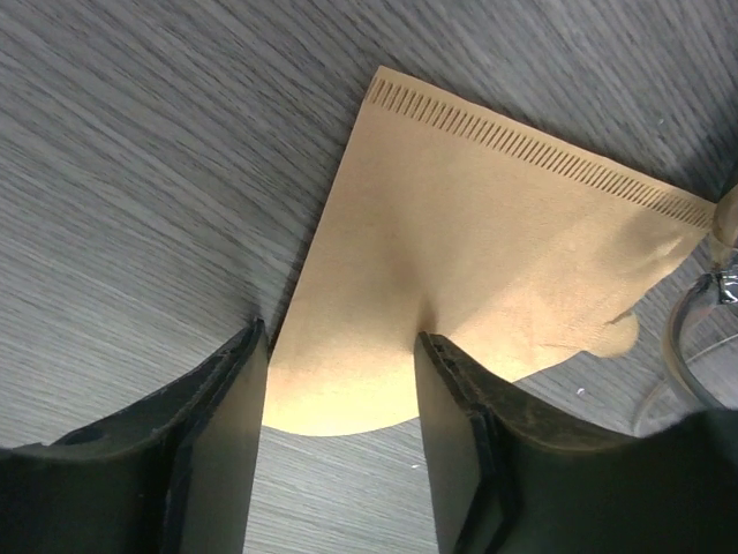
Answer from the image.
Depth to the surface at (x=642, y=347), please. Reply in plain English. Close to 7.3 in.
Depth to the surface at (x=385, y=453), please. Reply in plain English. Close to 7.8 in.
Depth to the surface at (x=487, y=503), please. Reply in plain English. Close to 2.9 in.
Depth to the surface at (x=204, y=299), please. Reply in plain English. Close to 5.4 in.
